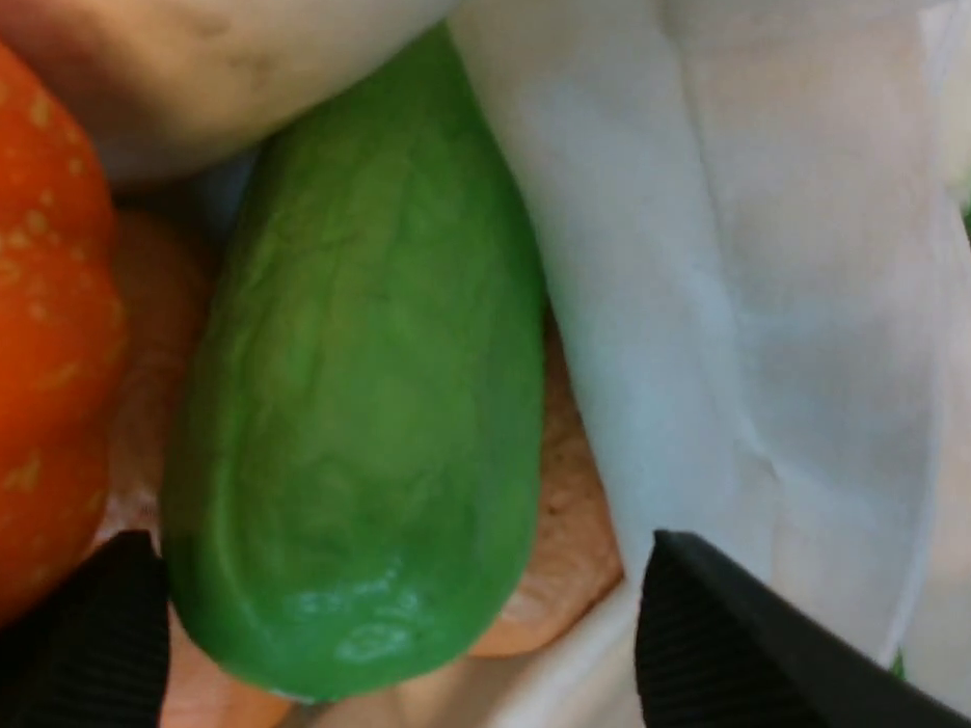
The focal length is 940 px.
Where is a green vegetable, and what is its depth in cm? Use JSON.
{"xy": [354, 456], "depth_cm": 10.6}
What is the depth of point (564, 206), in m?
0.123
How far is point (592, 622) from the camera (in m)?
0.159
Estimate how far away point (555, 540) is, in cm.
15.5
